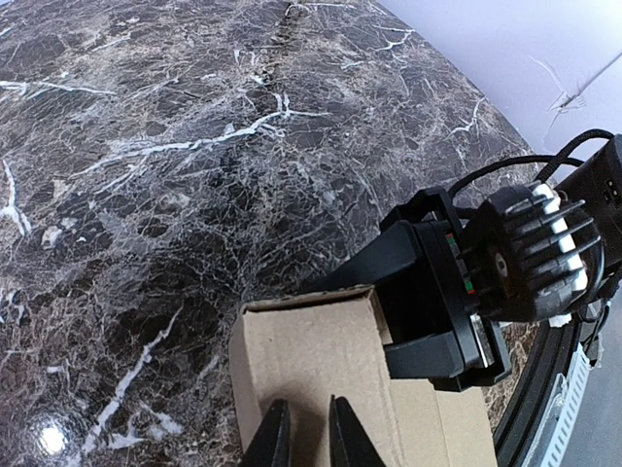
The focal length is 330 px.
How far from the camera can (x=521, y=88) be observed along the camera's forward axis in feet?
1.560

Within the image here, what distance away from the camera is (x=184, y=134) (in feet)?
0.776

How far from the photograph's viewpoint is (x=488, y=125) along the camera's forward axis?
1.412 feet

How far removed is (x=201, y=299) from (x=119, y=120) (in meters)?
0.155

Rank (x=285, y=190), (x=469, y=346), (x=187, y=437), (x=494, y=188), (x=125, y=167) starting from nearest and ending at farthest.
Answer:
(x=469, y=346)
(x=187, y=437)
(x=125, y=167)
(x=285, y=190)
(x=494, y=188)

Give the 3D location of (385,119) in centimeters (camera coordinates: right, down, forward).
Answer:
(8.7, -12.2, 33.1)

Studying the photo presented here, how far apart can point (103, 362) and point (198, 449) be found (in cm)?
7.2

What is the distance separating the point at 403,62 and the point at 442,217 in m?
0.358

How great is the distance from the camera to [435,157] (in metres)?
0.334

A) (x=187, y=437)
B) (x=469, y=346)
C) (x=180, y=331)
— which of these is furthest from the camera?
(x=180, y=331)

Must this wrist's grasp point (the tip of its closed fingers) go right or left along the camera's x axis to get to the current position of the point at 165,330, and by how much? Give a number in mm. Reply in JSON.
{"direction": "left", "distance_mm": 81}

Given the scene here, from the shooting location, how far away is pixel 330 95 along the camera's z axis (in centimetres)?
31.7

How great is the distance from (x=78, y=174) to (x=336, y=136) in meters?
0.216

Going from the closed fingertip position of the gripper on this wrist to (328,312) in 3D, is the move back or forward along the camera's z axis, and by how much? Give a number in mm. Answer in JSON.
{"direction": "forward", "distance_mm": 23}

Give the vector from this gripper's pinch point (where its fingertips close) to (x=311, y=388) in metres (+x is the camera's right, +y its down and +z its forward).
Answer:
(0.000, -0.004, 0.010)

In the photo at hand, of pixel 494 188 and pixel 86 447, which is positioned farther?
pixel 494 188

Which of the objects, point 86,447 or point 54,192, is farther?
point 54,192

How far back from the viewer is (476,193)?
1.103ft

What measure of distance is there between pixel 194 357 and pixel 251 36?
324 millimetres

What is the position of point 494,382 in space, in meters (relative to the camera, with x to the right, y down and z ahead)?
(0.089, 0.069, 0.128)

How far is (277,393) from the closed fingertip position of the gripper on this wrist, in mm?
13

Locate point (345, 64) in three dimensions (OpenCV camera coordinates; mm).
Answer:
(50, -199, 355)

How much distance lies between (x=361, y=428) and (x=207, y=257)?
15.5 centimetres

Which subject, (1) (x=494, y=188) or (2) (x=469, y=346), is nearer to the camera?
(2) (x=469, y=346)

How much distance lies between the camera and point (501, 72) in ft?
1.583

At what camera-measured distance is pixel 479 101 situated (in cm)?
45.7

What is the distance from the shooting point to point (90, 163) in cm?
19.9
